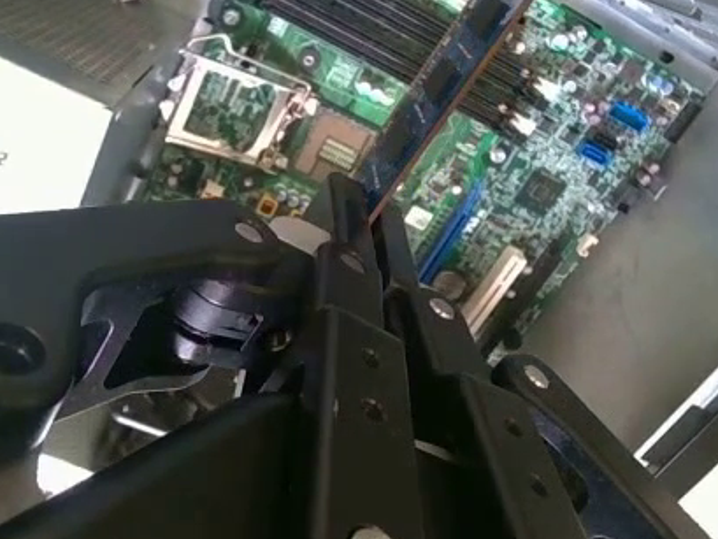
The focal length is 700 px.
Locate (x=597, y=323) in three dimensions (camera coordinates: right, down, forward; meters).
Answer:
(0.129, 0.029, 0.383)

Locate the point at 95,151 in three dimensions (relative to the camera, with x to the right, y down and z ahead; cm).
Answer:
(-8.5, -3.8, 22.0)

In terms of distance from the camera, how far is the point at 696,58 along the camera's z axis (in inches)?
14.43

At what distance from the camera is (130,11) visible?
0.309m

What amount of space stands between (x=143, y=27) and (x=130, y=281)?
9.66 inches

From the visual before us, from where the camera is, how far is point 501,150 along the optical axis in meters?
0.375

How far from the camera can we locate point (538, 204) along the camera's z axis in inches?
15.46

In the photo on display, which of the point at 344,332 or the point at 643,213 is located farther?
the point at 643,213

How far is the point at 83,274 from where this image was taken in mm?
82

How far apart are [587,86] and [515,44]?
0.046 meters

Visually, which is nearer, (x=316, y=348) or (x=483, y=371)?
(x=316, y=348)

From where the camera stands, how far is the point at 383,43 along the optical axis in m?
0.340

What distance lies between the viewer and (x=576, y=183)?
38.8 cm

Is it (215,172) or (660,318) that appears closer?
(660,318)

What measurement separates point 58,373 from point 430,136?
0.098 meters

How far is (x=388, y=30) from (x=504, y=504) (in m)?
0.297

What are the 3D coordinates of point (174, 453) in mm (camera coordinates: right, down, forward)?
(-19, 19, 73)

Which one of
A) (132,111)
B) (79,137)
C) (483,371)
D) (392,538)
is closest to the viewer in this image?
(392,538)

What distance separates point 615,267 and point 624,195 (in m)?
0.040

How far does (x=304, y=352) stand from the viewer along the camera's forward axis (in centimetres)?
9.6

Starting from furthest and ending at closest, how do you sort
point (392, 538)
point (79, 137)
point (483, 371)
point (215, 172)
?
point (215, 172), point (79, 137), point (483, 371), point (392, 538)

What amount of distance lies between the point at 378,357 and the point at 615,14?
323 millimetres

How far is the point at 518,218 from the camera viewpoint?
398 mm
